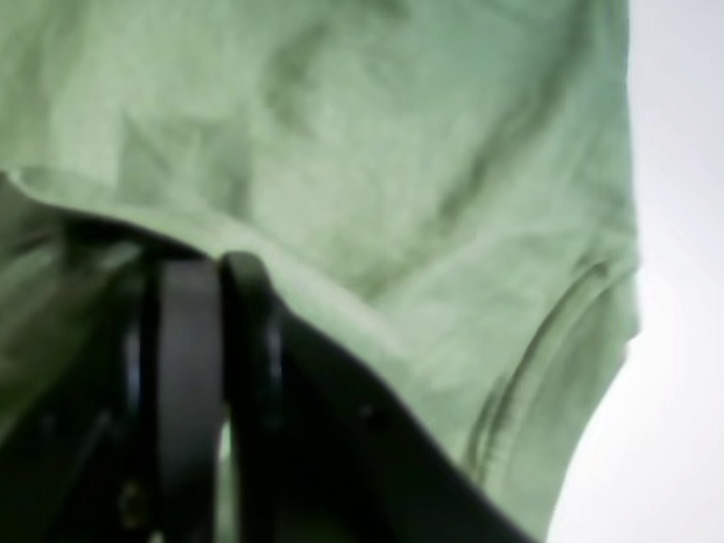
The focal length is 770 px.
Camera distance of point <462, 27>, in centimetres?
24.9 cm
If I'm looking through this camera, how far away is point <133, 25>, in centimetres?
20.6 cm
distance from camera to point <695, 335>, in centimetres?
29.9 cm
